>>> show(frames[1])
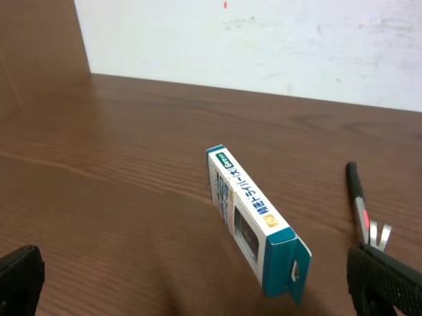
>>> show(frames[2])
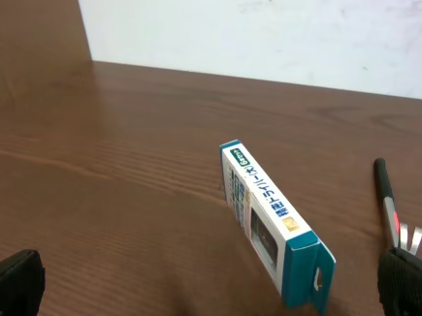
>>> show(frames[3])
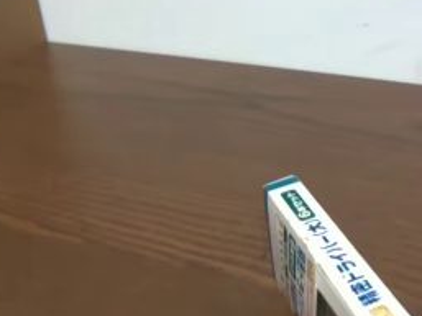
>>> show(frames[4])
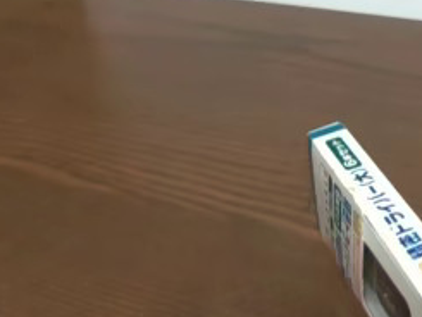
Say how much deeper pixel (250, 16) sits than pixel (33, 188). ~21.4 centimeters
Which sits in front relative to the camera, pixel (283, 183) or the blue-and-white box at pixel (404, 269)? the blue-and-white box at pixel (404, 269)
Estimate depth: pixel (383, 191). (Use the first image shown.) ~36.1 centimeters
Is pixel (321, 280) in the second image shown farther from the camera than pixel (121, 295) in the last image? no
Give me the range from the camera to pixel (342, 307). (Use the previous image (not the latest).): ~22.3 centimeters
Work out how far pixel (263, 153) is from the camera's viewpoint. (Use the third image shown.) ~48.2 centimeters
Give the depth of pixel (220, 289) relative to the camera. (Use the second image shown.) ~26.5 centimeters
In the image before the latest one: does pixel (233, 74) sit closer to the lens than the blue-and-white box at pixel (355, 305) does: no
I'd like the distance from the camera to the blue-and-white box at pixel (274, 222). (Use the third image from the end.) ~22.2 centimeters
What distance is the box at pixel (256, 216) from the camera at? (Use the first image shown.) ~22.6 centimeters
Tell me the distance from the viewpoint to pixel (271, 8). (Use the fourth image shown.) ~64.3 centimeters
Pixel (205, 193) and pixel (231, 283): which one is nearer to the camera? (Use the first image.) pixel (231, 283)
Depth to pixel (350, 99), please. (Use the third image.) ~56.5 centimeters
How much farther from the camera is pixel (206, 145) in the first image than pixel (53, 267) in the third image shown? 8.0 centimeters
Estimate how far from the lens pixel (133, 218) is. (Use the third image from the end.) ~33.4 centimeters
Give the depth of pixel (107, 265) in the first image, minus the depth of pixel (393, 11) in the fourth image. -31.3 centimeters
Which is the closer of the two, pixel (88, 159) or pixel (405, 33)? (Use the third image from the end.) pixel (88, 159)
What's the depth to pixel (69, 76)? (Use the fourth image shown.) ~55.0 centimeters
